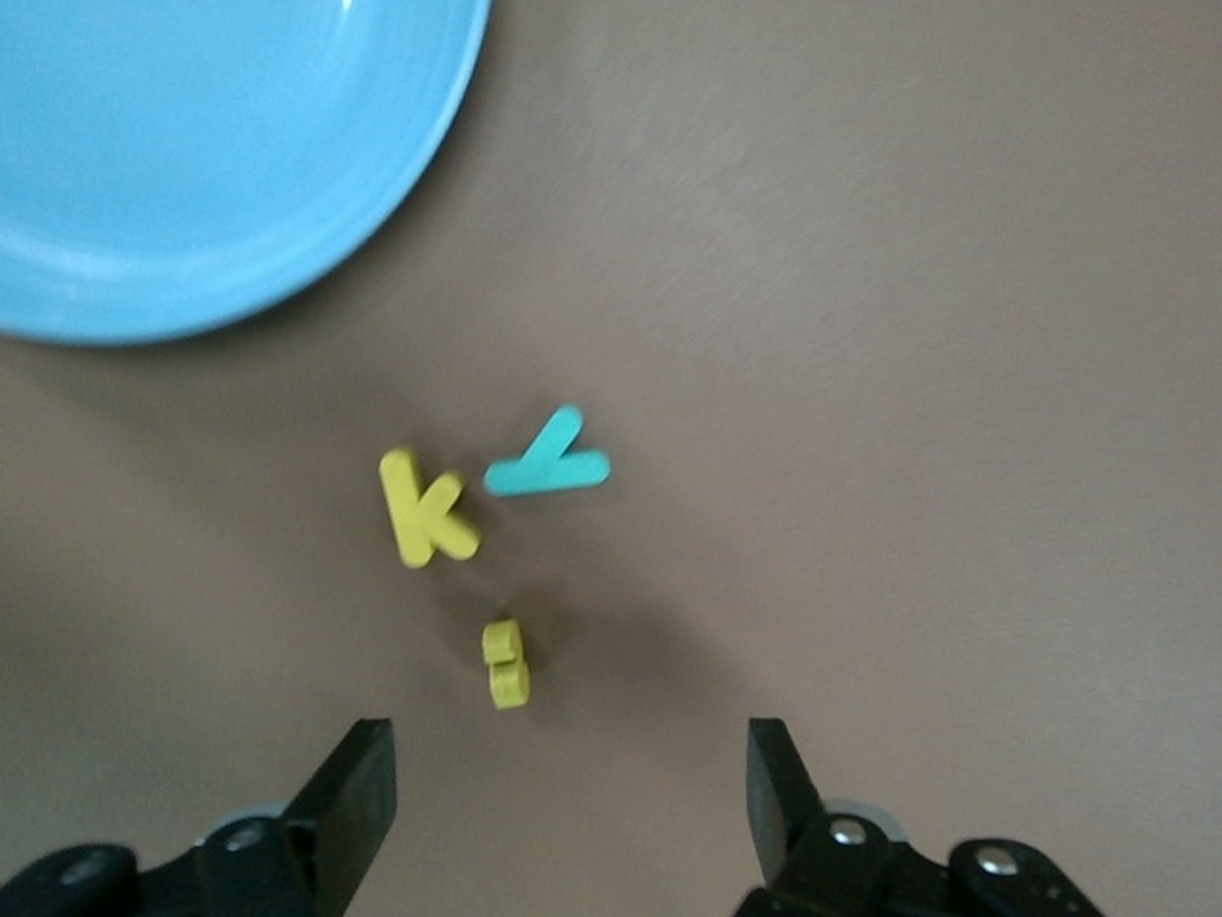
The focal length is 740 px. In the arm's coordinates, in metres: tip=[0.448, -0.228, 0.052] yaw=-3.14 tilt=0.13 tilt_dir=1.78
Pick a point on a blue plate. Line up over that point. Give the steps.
Blue plate: pixel (205, 151)
Going straight down, the gripper lands at: (577, 626)
Error right in the picture ≈ -0.093 m
Error up in the picture ≈ 0.137 m
Picture right, in the arm's axes = (cos(yaw), sin(yaw)) = (cos(-3.14), sin(-3.14)) = (-1.000, -0.002)
Picture up, in the arm's axes = (-sin(yaw), cos(yaw)) = (0.002, -1.000)
Move = error right * picture right + error up * picture up = -0.093 * (-1.000, -0.002) + 0.137 * (0.002, -1.000) = (0.093, -0.137) m
Target = tip + move = (0.448, -0.228) + (0.093, -0.137) = (0.541, -0.365) m
Distance to move = sqrt(0.093^2 + (-0.137)^2) = 0.166 m
Lined up already (within 0.02 m)? 0.166 >= 0.02, so no
